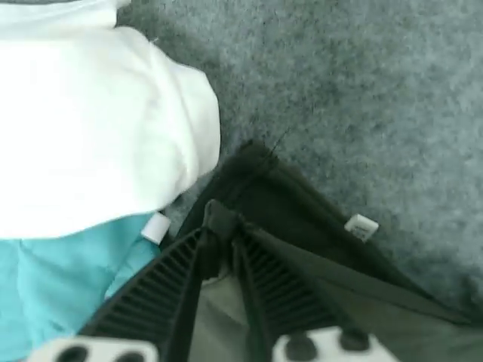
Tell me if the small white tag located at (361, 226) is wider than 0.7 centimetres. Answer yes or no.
yes
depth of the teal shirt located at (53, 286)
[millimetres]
The teal shirt located at (53, 286) sits about 141 millimetres away.
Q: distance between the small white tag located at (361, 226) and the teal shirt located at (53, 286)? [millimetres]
I get 159 millimetres.
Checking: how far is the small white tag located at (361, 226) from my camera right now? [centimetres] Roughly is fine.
About 20 centimetres from the camera.
